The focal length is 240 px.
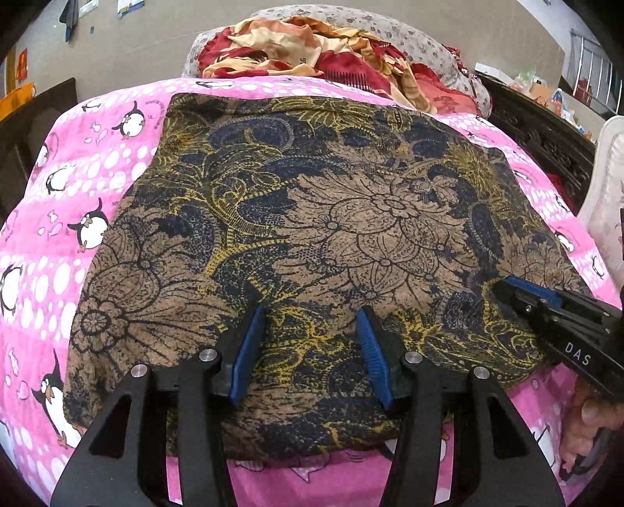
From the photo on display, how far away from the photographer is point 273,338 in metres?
0.108

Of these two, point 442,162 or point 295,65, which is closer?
point 442,162

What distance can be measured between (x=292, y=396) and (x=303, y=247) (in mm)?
81

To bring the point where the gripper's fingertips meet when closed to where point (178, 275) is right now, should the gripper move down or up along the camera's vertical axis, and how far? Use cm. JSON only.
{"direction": "up", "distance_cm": 2.4}

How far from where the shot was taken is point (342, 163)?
18.5cm

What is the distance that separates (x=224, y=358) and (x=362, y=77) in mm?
757

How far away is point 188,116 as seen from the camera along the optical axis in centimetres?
18.7

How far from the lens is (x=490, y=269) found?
15.1cm

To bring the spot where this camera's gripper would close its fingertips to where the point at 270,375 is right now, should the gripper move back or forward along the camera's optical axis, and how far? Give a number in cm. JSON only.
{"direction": "back", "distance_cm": 3.5}

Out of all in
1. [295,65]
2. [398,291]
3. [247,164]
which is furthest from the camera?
[295,65]

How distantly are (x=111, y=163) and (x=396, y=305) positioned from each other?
27.8 centimetres

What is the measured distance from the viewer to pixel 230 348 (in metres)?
0.080

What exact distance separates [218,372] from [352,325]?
68 mm

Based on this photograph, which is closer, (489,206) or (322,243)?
(322,243)

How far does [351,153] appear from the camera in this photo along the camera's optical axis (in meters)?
0.192

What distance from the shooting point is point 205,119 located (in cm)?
19.5

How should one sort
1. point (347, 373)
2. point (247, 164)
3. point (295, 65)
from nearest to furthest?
point (347, 373) < point (247, 164) < point (295, 65)

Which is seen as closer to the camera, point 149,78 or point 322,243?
point 322,243

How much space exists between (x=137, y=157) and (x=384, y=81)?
0.717 metres

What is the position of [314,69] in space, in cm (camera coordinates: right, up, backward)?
(1.0, 35.7, -35.9)

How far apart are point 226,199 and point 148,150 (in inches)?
4.85

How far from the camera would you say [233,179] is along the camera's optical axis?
164 millimetres

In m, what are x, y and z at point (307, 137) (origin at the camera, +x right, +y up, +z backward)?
(-0.002, 0.106, -0.198)

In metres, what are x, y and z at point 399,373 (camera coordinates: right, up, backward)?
(0.031, -0.040, -0.070)

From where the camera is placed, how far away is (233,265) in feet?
0.424

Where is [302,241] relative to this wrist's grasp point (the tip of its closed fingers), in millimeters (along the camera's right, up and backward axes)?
(-3, 43, -11)

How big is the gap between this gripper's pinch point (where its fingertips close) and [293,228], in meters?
0.054
